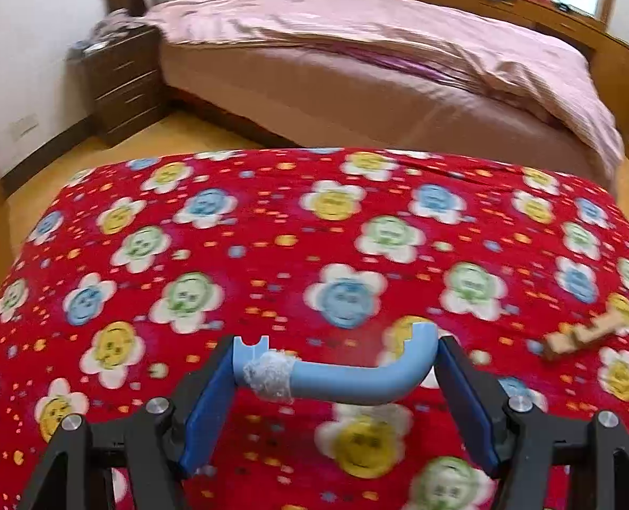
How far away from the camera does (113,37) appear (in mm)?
1084

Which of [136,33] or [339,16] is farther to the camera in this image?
[136,33]

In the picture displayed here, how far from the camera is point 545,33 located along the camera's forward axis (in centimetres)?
174.1

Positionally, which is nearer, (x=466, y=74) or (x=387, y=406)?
(x=387, y=406)

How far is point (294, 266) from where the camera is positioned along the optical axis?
7.18 inches

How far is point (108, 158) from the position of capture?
1320 mm

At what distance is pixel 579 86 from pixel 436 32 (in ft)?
1.887

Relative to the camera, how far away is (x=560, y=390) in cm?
12.4

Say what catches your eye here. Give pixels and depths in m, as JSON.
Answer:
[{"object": "red flowered cloth", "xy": [239, 233], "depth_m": 0.200}, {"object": "crinkled wrap", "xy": [268, 376], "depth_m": 0.099}, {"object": "blue bent tube", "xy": [345, 376], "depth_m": 0.098}]

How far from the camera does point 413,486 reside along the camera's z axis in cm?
10.5

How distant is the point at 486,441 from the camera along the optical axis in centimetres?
5.9

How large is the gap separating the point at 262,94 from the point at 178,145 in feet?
1.719

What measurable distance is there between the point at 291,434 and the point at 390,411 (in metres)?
0.044

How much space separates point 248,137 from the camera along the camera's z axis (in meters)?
1.254

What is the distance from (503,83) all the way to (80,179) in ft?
2.601

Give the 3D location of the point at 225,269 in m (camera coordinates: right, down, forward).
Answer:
(-0.051, 0.008, 0.183)

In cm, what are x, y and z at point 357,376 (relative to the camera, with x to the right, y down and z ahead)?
(1.3, 3.9, 9.8)

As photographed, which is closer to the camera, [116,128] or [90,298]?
[90,298]
